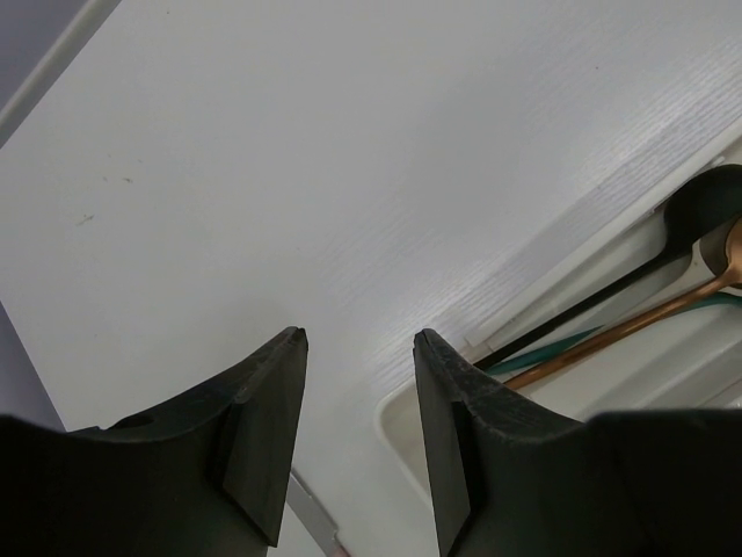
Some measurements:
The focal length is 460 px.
Q1. Which half of the photo would you search to find the copper spoon at pixel column 552, row 364, right or left?
A1. right

Q2. Would pulling the copper spoon at pixel column 552, row 364 to the left bring it closer to the centre of the photo?
A2. yes

Q3. Turning the photo 90 degrees so its right edge becomes the bottom, would the black spoon at pixel column 710, row 200 be below or above the gripper?
A3. below

Q4. Which of the copper spoon at pixel column 552, row 364 or the black spoon at pixel column 710, row 200 leaves more empty space between itself and the top of the image?
A4. the copper spoon

Q5. In a top-to-bottom list of what's in the photo, would the black spoon at pixel column 710, row 200 be placed ahead of the copper spoon at pixel column 552, row 364?
A5. yes

